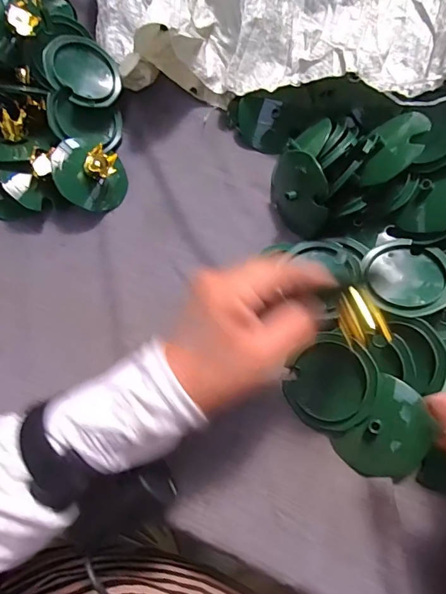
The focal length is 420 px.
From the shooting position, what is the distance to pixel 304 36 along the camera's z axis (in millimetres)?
419

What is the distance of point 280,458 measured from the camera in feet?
1.105

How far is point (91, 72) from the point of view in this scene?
440 millimetres

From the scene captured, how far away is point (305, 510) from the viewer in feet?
1.059

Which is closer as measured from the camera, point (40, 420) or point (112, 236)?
point (40, 420)

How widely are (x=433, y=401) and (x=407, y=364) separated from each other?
3.24 inches

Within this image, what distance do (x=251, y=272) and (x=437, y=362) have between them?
18.7 cm

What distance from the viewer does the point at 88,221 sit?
0.430 m

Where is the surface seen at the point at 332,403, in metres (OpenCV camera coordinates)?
(0.087, 0.084, 0.334)

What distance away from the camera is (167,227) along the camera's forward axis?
0.417 m

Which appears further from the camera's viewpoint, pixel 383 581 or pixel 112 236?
pixel 112 236

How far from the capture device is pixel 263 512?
1.060 feet

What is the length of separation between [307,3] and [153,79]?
176 millimetres

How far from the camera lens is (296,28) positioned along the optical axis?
1.389 feet

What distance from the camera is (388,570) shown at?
0.303m

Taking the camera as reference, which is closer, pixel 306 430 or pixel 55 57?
pixel 306 430

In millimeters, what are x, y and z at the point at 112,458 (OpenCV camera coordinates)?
(-65, 96, 248)

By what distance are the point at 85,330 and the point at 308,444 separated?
223 millimetres

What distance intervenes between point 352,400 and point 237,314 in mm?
150

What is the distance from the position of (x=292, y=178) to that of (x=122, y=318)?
0.212 meters

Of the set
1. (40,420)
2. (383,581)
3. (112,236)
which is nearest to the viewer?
(40,420)

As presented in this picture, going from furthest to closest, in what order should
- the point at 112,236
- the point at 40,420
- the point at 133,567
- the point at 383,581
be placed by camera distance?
the point at 112,236
the point at 133,567
the point at 383,581
the point at 40,420

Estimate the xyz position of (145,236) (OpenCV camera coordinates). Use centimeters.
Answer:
(-7.6, -5.9, 41.4)
